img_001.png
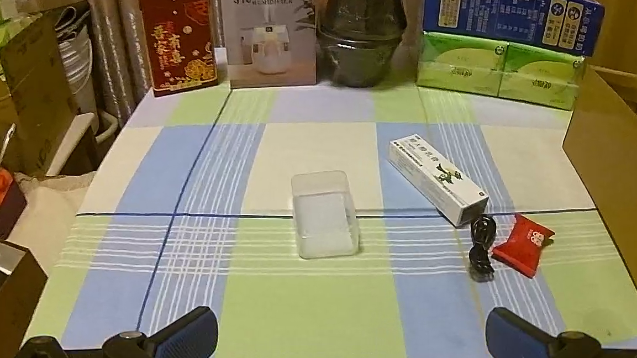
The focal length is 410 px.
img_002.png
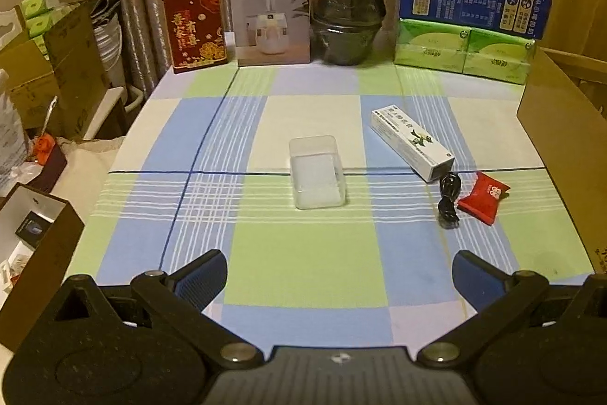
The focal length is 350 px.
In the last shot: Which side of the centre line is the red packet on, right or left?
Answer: Right.
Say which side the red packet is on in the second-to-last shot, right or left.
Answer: Right.
